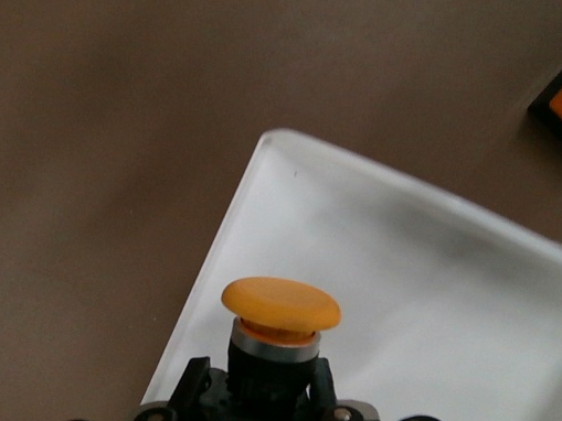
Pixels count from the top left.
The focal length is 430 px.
range to the surface at column 208, row 246: 42.1 cm
straight-line distance the surface at column 32, row 193 to the surface at column 386, row 190: 35.8 cm
deeper of the surface at column 41, row 2 and the surface at column 433, row 412: The surface at column 41, row 2
the surface at column 32, row 193 depth (from camera): 41.1 cm
